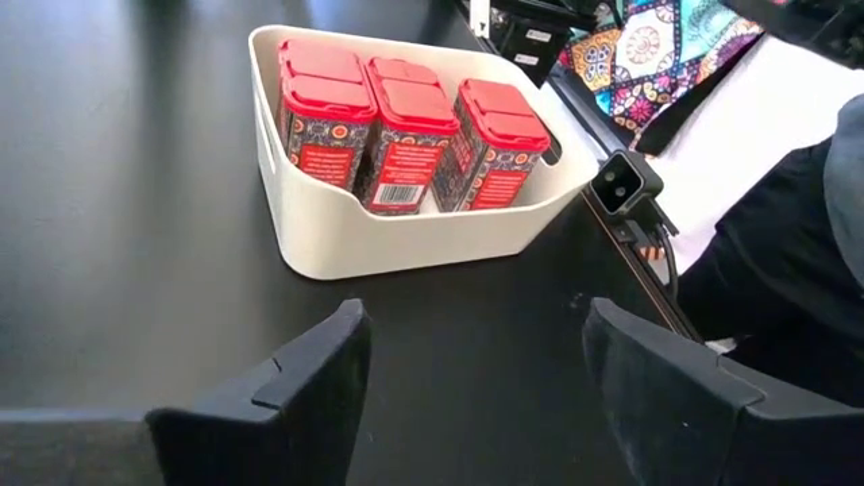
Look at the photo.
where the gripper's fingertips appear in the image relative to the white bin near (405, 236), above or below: Below.
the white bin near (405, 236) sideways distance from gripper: Left 0.028 m.
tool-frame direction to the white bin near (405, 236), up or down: Down.
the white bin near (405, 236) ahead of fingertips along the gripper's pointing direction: 0.137 m.
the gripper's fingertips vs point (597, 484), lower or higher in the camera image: Higher.
